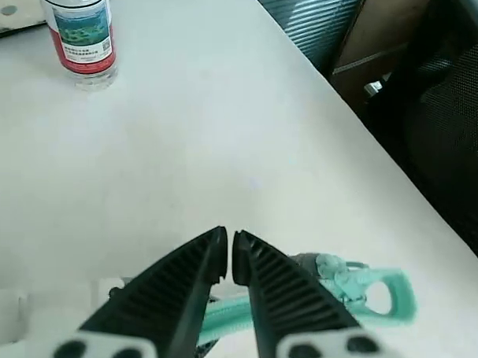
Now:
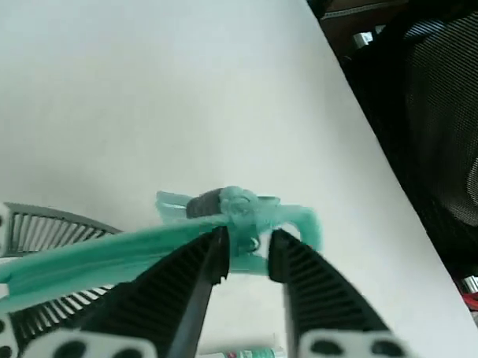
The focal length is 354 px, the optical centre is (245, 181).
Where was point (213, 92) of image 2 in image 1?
[253, 165]
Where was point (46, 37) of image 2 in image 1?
[116, 142]
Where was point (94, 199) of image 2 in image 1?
hidden
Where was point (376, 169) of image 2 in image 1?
[415, 213]
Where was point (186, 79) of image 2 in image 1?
[229, 158]
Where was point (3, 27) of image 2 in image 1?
[82, 139]
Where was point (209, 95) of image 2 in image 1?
[251, 168]
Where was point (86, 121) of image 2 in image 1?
[152, 205]
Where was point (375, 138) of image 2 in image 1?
[408, 184]
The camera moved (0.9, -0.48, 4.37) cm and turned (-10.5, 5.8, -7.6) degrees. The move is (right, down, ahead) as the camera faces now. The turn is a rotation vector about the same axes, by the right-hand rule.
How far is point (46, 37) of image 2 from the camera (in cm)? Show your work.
Same point in image 1: (116, 142)
Lens distortion: small
Without the rotation = (116, 142) rotated by (10.5, -5.8, 7.6) degrees = (78, 50)
Disparity in x = 78 - 46 = 32 px
Pixels from centre = 78 - 245 = -167 px
Depth = (focal length · move right - pixels from centre · move ahead) / disparity = (354 · 0.9 - (-167) · 4.37) / 32 = (318.6 - (-729.79)) / 32 = 1048.39 / 32 = 32.8 cm
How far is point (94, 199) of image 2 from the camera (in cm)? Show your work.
Same point in image 1: hidden, so can't triangulate
Depth by eye ≈ 31.5 cm
